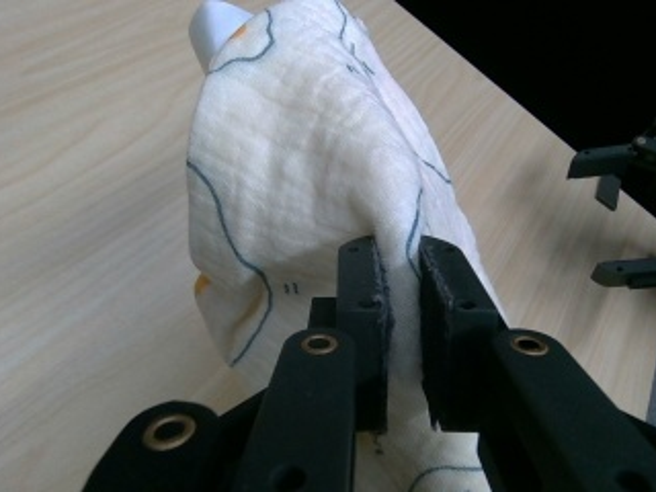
### Distance of the surface at (175, 351) from the lens, in meters? Round it.
0.21

### The surface at (618, 337) further away than the cloth seen at (312, 162)? Yes or no?
yes

### which of the surface at (527, 218) and the fabric seen at (400, 277) does the camera see from farther away
surface at (527, 218)

### How far from the fabric seen at (400, 277) is the cloth seen at (312, 162), in meters? Round it.
0.04

